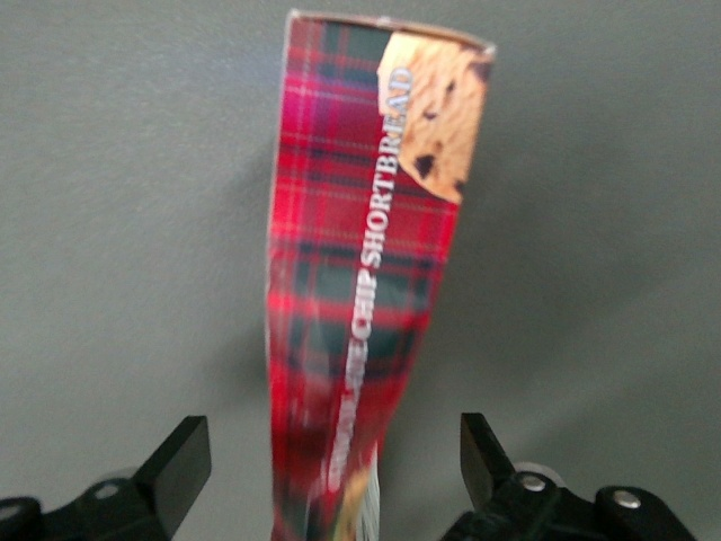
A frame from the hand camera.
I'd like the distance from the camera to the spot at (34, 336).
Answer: ~7.0 inches
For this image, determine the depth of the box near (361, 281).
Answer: ~4.4 inches
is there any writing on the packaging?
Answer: yes, there is
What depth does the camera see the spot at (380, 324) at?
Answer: ~4.5 inches
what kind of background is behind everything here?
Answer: it's a plain, smooth grey surface.
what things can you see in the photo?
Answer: a red tartan chocolate chip shortbread box and two black gripper fingers.
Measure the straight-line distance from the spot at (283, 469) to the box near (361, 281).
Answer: ~2.6 inches
